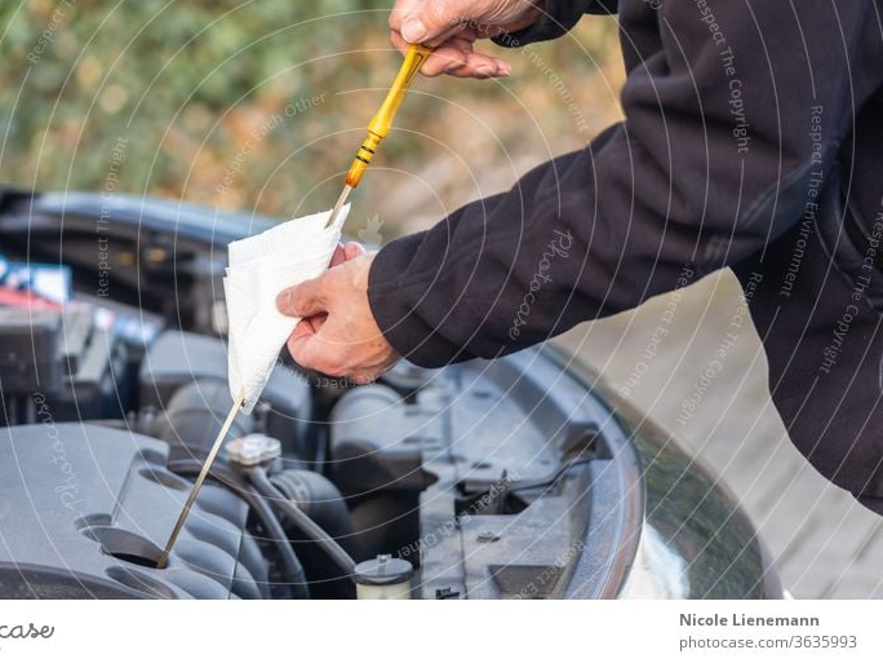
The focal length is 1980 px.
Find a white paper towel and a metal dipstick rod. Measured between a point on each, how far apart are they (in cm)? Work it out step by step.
White paper towel: at (262, 290), depth ≈ 138.2 cm
Metal dipstick rod: at (353, 180), depth ≈ 139.7 cm
Offset in the image plane ≈ 10.0 cm
Depth offset = 139.7 - 138.2 = 1.5 cm
Straight-line distance = √(offset in the image plane² + depth offset²) = √(10.0² + 1.5²) = 10.1 cm
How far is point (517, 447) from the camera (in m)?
1.66
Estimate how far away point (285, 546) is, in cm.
152.0
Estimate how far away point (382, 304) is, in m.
1.31
